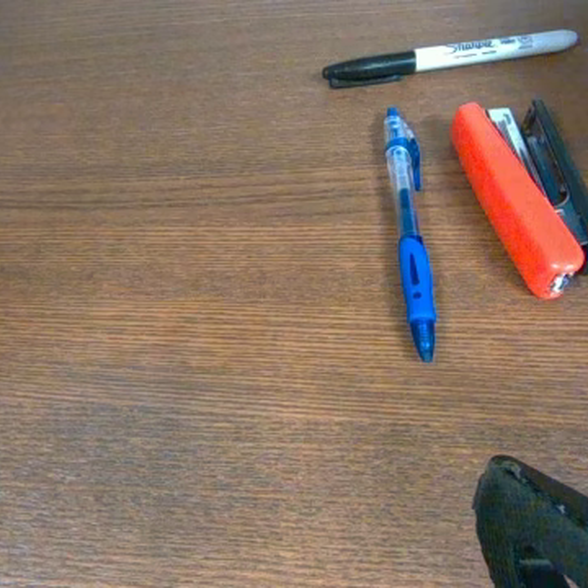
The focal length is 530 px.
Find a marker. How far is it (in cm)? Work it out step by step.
Pixel: (381, 67)
Edges: (326, 78), (576, 35)
Span in pixels = √((576 - 326)² + (78 - 35)²) = 254 px
True span ≈ 13.5 cm
Depth = focal length × true span / span in pixels = 530 × 13.5 / 254 = 28.2 cm
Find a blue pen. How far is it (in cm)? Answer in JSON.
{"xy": [404, 147], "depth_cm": 26.0}
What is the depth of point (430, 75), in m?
0.299
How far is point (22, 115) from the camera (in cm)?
33.8
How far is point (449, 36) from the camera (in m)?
0.315
